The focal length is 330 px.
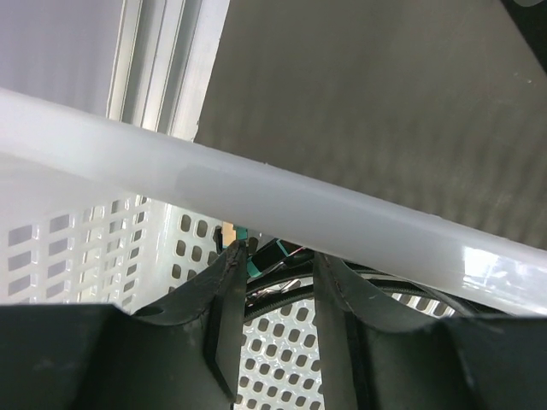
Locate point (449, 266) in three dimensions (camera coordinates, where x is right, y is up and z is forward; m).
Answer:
(0.039, -0.014, 0.076)

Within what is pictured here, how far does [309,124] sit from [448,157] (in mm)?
66

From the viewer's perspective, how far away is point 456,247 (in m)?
0.07

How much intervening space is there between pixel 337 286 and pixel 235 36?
12.0 centimetres

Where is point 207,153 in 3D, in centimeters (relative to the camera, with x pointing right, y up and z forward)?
(-1.7, 1.3, 8.0)

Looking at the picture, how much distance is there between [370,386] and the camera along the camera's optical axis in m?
0.06

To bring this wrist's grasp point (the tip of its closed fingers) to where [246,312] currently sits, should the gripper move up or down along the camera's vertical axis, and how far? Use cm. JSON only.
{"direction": "down", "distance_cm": 3.3}

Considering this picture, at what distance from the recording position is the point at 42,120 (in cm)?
8.2

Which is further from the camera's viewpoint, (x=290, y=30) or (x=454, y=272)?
(x=290, y=30)

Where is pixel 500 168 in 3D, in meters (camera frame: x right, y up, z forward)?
(0.102, 0.017, 0.151)

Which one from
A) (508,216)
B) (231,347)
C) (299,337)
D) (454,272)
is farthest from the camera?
(299,337)

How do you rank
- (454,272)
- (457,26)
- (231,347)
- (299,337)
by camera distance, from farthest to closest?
(299,337)
(457,26)
(231,347)
(454,272)

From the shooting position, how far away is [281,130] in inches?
6.33

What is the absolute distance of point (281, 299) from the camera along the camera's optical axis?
0.16 metres

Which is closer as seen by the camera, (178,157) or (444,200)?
(178,157)

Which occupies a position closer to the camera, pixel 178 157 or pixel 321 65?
pixel 178 157

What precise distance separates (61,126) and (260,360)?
0.18 m

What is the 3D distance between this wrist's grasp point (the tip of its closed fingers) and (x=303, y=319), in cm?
6.5

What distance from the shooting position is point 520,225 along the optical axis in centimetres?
15.7

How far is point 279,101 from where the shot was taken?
156 millimetres

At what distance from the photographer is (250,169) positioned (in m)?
0.08

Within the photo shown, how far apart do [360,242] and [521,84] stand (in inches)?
4.69

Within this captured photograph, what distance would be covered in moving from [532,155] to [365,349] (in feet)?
0.46

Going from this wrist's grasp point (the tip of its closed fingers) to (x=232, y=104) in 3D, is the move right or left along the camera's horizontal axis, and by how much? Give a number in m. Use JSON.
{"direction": "left", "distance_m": 0.023}

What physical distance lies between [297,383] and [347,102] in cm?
16.8

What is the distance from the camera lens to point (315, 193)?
76 mm

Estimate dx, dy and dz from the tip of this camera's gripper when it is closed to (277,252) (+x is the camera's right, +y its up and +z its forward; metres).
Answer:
(-0.001, -0.002, 0.003)
